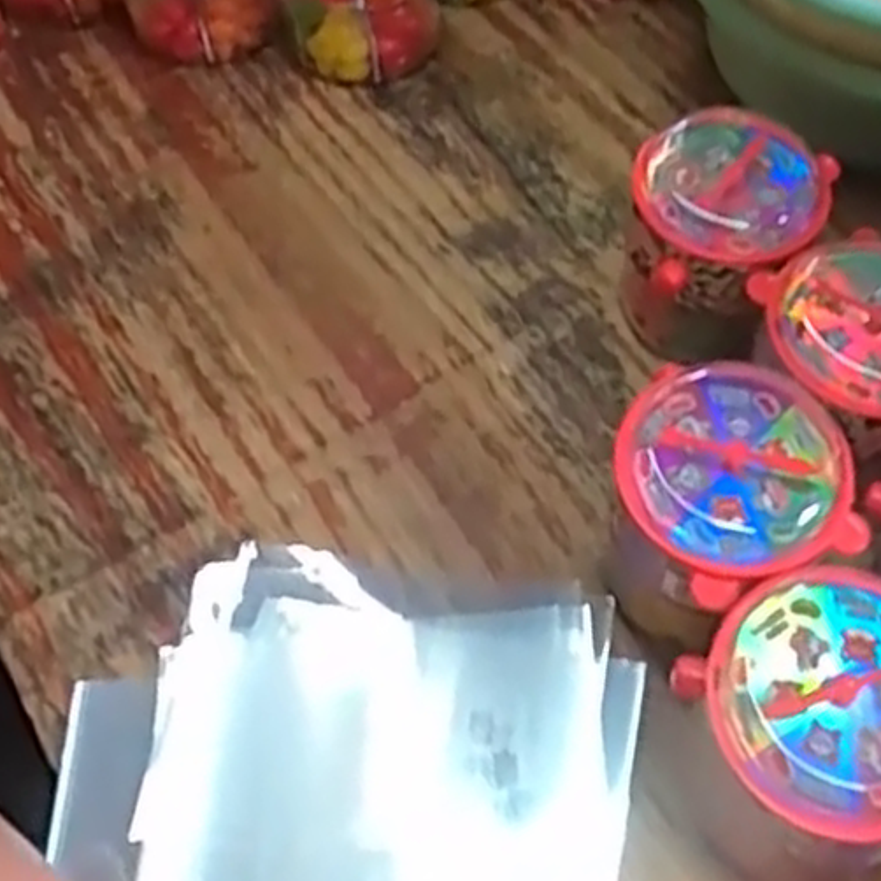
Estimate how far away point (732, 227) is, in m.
0.379
